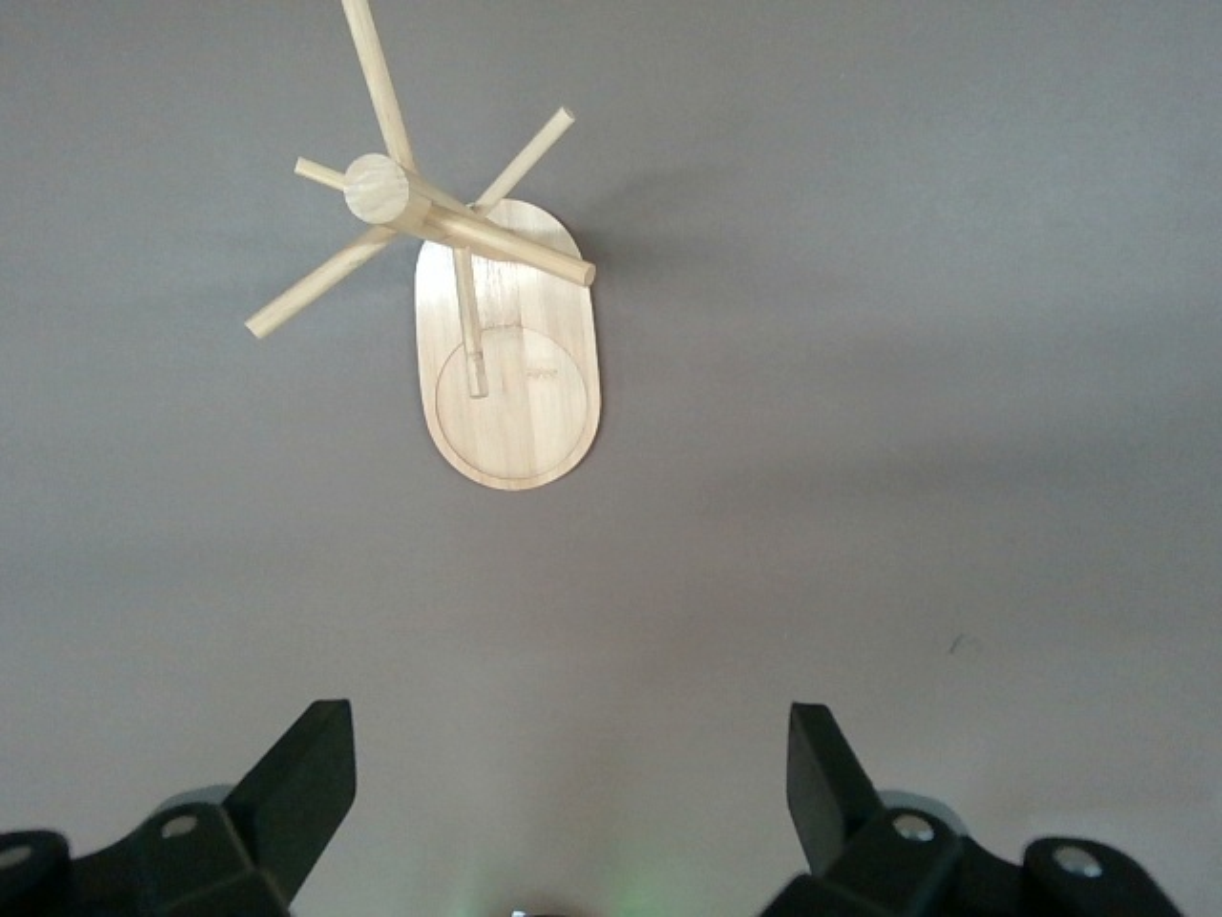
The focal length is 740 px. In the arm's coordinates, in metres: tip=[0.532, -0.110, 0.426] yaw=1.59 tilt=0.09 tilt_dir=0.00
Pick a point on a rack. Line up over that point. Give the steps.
Rack: pixel (501, 356)
Where the gripper would land: (605, 446)
Offset right in the image ≈ -0.078 m
Offset up in the image ≈ 0.074 m
Image right, in the arm's axes = (cos(yaw), sin(yaw)) = (cos(1.59), sin(1.59)) = (-0.019, 1.000)
Image up, in the arm's axes = (-sin(yaw), cos(yaw)) = (-1.000, -0.019)
Move = offset right · image right + offset up · image up = -0.078 · (-0.019, 1.000) + 0.074 · (-1.000, -0.019) = (-0.073, -0.079) m
Target = tip + move = (0.532, -0.110) + (-0.073, -0.079) = (0.459, -0.189) m
Length of the move = √((-0.073)² + (-0.079)²) = 0.108 m
Lined up before the move (within 0.02 m)? 0.108 ≥ 0.02, so no
